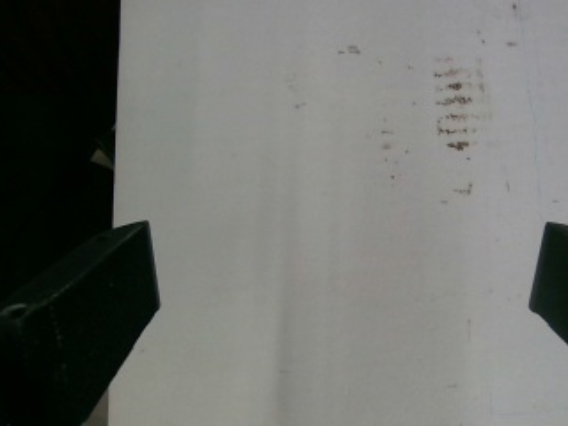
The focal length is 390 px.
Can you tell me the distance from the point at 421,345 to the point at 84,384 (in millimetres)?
235

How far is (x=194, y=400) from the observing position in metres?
0.25

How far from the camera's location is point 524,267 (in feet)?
0.88

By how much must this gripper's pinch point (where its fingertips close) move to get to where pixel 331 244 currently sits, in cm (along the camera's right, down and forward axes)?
(1.7, 1.5, 15.0)

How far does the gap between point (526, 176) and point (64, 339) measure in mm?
304

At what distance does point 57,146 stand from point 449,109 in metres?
0.34

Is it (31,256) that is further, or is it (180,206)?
(31,256)

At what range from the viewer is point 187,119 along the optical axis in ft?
0.87

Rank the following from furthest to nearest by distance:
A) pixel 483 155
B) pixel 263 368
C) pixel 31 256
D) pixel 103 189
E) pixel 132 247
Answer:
pixel 103 189 → pixel 31 256 → pixel 483 155 → pixel 263 368 → pixel 132 247

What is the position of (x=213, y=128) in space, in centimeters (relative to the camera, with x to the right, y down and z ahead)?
(-4.7, -5.7, 26.5)

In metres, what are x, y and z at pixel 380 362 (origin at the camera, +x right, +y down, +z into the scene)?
(0.065, 0.100, 0.254)

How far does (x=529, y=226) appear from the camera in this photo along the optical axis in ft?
0.89

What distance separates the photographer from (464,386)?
0.26 m

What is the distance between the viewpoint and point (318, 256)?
260 millimetres

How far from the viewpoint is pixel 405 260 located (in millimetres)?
263

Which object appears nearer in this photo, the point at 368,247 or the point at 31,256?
the point at 368,247

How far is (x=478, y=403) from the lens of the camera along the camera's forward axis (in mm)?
255

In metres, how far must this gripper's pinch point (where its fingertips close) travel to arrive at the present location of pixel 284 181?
0.15

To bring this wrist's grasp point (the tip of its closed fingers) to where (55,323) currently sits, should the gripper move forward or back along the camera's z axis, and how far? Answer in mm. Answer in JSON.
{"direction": "back", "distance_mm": 48}

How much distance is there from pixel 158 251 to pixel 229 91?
11.8cm

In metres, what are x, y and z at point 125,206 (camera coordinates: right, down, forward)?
(-0.103, -0.004, 0.257)

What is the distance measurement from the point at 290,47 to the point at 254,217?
4.89 inches

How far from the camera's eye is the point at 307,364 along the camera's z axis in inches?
9.92

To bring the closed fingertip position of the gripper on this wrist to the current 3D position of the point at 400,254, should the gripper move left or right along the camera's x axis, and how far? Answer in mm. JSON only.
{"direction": "right", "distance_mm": 65}

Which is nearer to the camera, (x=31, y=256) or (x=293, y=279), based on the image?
(x=293, y=279)

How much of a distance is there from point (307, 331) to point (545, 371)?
17.2 cm

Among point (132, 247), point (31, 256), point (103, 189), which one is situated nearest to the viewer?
point (132, 247)
